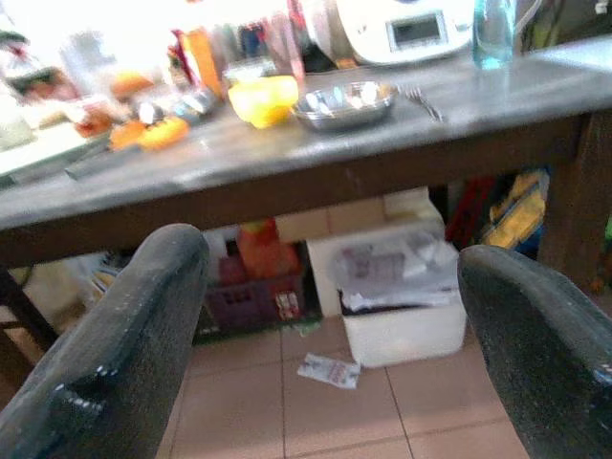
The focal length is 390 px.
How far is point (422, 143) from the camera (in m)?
0.461
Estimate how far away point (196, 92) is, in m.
0.708
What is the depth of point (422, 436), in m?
0.866
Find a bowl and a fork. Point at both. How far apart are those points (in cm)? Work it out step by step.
Bowl: pixel (335, 115), depth: about 48.0 cm
Fork: pixel (415, 96), depth: about 59.0 cm
Gap in the image plane: about 14.3 cm
Depth gap = 59.0 - 48.0 = 11.0 cm
Distance = sqrt(gap in the image plane^2 + depth gap^2) = sqrt(14.3^2 + 11.0^2) = 18.0 cm
